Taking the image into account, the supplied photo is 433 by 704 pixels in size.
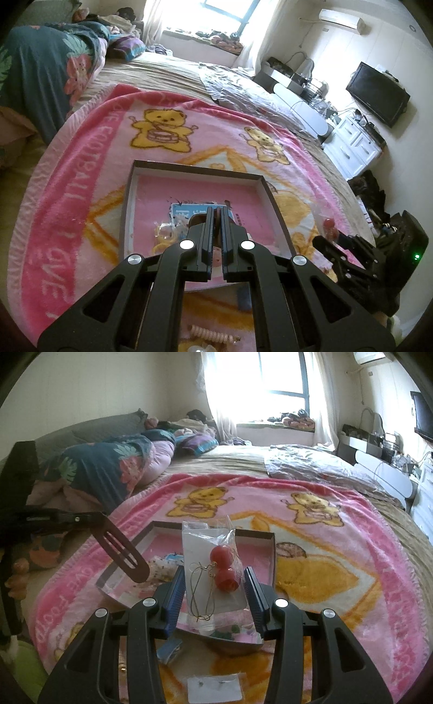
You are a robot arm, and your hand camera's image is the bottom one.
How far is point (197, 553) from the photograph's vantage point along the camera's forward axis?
0.396 ft

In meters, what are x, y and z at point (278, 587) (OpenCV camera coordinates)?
(0.111, 0.102, 0.265)

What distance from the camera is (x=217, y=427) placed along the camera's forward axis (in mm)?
2252

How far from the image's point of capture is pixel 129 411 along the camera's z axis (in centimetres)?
154.0

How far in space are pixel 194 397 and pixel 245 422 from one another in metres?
0.979

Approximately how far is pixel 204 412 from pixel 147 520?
2.570 meters

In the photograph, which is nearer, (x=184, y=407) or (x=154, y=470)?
(x=154, y=470)

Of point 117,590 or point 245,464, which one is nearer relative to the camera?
point 117,590

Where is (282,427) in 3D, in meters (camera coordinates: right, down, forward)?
(1.093, -1.642, 2.154)

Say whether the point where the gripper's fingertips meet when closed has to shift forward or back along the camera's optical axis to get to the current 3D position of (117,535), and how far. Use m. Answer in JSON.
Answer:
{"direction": "forward", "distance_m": 0.050}

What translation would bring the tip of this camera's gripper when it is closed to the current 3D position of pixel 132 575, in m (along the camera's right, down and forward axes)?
(-0.102, 0.020, 0.052)

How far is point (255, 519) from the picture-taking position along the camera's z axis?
444 mm

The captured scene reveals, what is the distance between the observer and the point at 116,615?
68 mm

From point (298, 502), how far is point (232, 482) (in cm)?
26.9

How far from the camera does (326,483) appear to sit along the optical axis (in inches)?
23.80

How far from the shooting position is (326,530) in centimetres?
36.9

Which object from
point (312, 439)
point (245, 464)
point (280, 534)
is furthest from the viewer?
point (312, 439)

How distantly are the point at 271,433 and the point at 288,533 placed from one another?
2.568 metres

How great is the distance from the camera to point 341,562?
0.918ft

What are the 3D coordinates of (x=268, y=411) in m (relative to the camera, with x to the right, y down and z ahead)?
(0.922, -2.068, 2.250)

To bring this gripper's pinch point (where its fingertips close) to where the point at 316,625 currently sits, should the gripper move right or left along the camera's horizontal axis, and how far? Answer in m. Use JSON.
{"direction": "right", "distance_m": 0.048}

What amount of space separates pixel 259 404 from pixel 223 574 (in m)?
3.157

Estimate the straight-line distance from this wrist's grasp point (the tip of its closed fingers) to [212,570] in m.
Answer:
0.022

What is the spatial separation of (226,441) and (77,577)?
243.9cm

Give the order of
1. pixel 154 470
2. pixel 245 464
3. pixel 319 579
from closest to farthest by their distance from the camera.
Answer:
pixel 319 579 < pixel 154 470 < pixel 245 464

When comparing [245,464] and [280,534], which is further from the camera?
[245,464]

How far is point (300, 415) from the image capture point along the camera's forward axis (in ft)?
6.357
